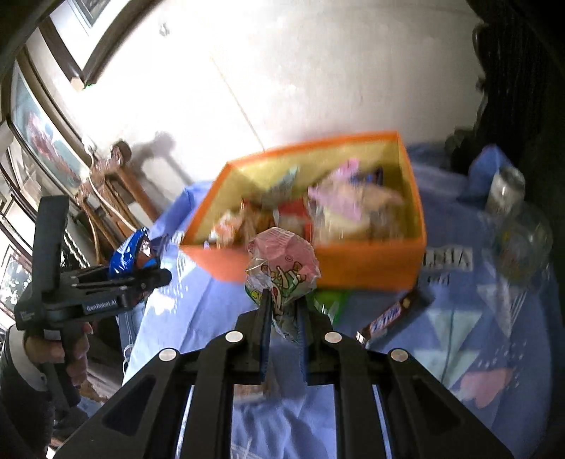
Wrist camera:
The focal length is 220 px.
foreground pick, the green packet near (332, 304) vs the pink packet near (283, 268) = the pink packet
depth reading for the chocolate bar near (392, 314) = 23.0 cm
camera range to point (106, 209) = 63.1 cm
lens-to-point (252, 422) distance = 21.9 cm
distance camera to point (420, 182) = 32.0 cm
